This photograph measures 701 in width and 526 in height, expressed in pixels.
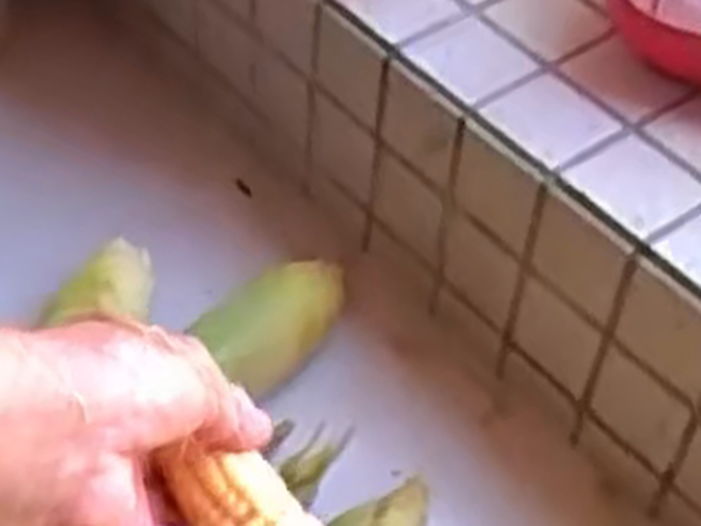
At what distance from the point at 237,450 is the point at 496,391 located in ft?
0.699

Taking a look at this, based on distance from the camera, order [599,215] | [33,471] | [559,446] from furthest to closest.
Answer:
[559,446], [599,215], [33,471]

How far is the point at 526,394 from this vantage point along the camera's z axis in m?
0.631

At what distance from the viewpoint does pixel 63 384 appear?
363 millimetres

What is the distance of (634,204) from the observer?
54.3cm

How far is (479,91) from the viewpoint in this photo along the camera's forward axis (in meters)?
0.593

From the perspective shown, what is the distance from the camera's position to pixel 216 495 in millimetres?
438

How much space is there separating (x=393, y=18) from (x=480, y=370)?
0.170 metres

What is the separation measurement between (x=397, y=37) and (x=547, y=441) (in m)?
0.198

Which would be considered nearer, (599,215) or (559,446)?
(599,215)

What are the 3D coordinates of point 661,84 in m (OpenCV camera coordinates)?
(0.138, -0.079, 0.603)

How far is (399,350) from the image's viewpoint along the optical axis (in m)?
0.660

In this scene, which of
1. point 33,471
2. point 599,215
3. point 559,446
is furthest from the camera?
point 559,446

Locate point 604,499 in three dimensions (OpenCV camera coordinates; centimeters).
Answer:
(11.5, 10.7, 61.5)

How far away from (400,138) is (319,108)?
0.204ft

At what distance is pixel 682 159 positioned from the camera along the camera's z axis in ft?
1.869

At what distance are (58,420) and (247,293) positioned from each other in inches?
10.18

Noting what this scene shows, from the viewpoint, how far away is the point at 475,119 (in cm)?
58.8

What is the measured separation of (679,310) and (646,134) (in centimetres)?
8.7

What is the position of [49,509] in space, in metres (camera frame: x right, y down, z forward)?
(-0.083, 0.068, 0.365)

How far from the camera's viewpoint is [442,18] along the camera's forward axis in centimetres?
63.1

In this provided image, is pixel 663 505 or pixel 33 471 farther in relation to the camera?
pixel 663 505
